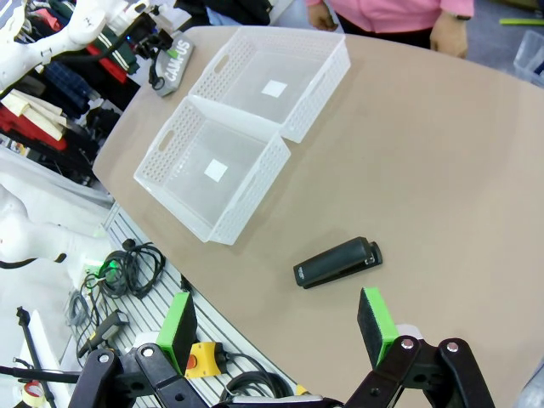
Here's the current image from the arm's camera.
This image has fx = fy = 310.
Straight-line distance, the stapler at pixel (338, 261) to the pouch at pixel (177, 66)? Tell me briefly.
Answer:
Straight line: 72.8 cm.
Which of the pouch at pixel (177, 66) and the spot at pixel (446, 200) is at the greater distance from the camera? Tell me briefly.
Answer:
The pouch at pixel (177, 66) is further.
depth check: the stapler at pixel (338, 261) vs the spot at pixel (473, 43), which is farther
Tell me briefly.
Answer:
The spot at pixel (473, 43).
